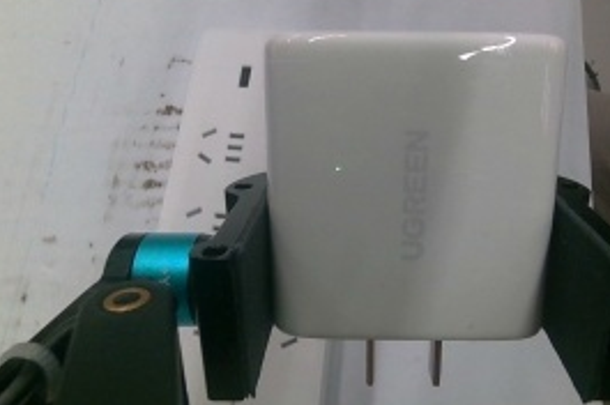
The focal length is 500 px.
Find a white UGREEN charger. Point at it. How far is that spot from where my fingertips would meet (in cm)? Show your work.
Where the fingertips would meet: pixel (399, 237), depth ≈ 11.4 cm
White UGREEN charger: pixel (413, 118), depth ≈ 8.4 cm
Forward = object depth - fingertip depth = 8.4 - 11.4 = -3.0 cm
Right of the fingertips ≈ 0.0 cm
Down from the fingertips ≈ -2.2 cm
Total distance = sqrt(forward^2 + right^2 + down^2) = sqrt((-3.0)^2 + 0.0^2 + (-2.2)^2) = 3.7 cm
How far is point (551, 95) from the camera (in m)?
0.084
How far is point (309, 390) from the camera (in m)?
0.213
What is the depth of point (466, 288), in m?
0.090
